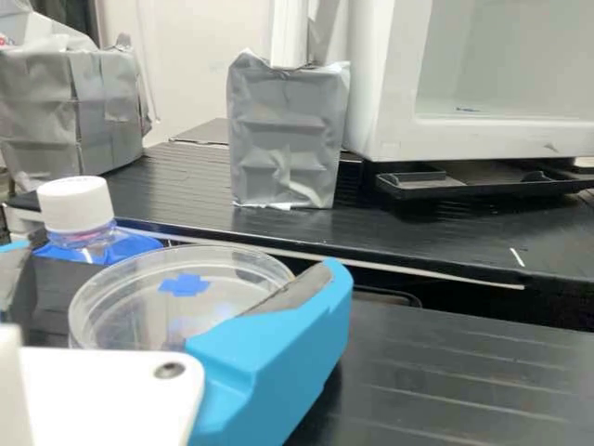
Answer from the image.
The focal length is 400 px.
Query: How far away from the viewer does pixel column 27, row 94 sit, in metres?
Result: 0.352
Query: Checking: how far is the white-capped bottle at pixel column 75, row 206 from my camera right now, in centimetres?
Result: 24.5
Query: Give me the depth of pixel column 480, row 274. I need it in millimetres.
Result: 266
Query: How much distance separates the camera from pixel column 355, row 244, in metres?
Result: 0.288
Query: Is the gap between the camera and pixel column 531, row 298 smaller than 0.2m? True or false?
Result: false
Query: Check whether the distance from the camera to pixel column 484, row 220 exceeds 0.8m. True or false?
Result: false
